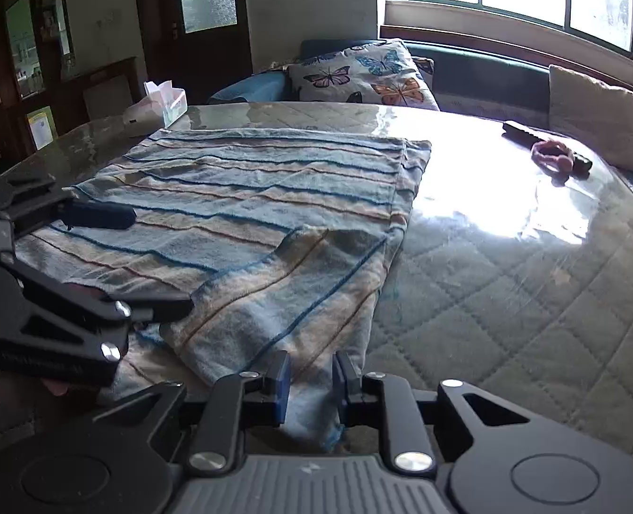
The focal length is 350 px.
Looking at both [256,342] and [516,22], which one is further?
[516,22]

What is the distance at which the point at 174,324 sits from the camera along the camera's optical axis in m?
0.19

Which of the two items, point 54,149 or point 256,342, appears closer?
point 256,342

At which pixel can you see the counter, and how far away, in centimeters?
(522, 288), 22.2 centimeters

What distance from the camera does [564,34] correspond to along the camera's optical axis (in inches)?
64.88

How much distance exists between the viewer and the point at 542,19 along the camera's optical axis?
173.1 centimetres

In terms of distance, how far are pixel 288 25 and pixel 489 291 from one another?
2.08m

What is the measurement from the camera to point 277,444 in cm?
13.2

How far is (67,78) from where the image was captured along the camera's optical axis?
75.05 inches

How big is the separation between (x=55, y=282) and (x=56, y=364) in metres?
0.04

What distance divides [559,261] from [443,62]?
1.71m

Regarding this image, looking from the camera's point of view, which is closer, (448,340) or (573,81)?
(448,340)

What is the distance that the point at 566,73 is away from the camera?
128.5 centimetres

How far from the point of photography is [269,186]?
1.138 feet

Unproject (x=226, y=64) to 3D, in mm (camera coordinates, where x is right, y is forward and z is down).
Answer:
(-601, 2083, -1322)

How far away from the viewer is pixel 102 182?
0.37 meters

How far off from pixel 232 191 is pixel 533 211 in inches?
12.19

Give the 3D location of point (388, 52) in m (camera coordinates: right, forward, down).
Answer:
(0.352, 1.471, -1.000)
